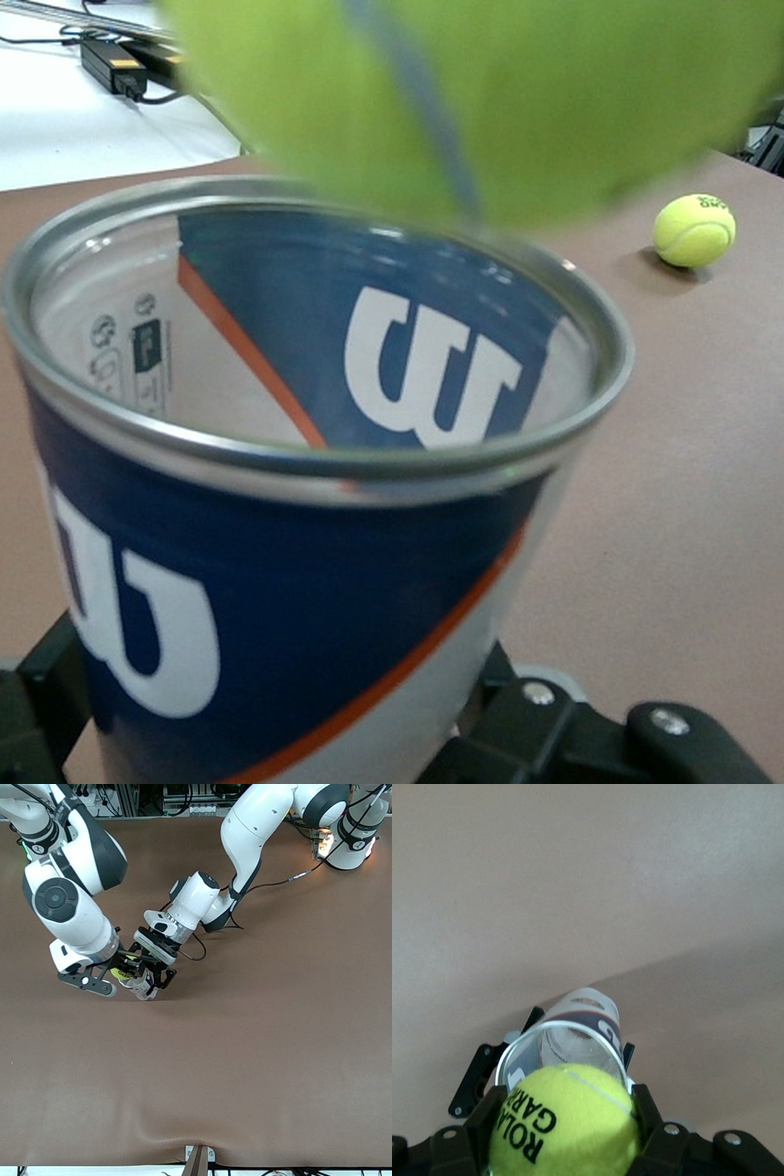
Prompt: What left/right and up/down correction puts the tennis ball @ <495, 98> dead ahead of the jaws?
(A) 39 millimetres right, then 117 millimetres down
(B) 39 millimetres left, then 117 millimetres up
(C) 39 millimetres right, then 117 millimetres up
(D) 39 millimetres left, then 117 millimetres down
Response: C

